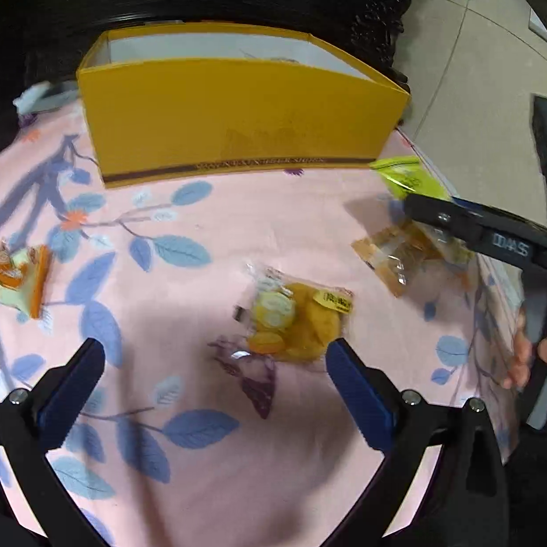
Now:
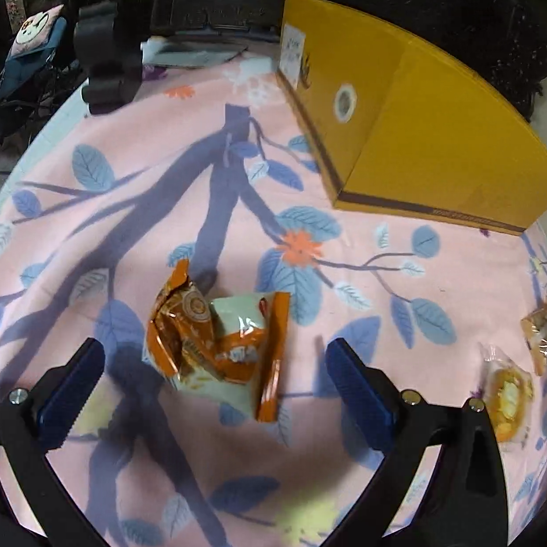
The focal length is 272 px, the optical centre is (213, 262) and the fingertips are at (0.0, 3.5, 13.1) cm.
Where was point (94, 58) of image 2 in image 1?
out of view
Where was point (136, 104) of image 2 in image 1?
[6, 152]
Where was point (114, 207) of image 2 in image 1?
out of view
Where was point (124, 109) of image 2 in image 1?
out of view
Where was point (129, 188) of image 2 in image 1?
out of view
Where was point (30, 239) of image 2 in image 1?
out of view
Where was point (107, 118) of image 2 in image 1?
out of view
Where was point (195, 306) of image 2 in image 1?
[2, 257]
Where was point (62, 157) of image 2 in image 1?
out of view
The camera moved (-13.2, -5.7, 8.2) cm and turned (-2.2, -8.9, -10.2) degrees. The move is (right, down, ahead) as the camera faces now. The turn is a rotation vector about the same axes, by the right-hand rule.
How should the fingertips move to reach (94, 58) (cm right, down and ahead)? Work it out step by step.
Match in image 1: out of view, so can't triangulate
Estimated depth ~ 17.3 cm
Right of the camera ~ -10.6 cm
Down from the camera ~ -18.1 cm
From the fingertips = (right, down, depth) - fingertips = (-10.6, -18.1, 17.3) - (0.0, 3.5, 13.1) = (-10.6, -21.6, 4.2) cm
Would closing now pinch that exact spot? no
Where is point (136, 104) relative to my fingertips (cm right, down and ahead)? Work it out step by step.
Match in image 1: (6, 152)
Lens distortion: too large to triangulate
Estimated depth ~ 19.6 cm
Right of the camera ~ -6.6 cm
Down from the camera ~ -13.4 cm
From the fingertips = (right, down, depth) - fingertips = (-6.6, -13.4, 19.6) - (0.0, 3.5, 13.1) = (-6.6, -16.9, 6.5) cm
Would closing now pinch that exact spot? no
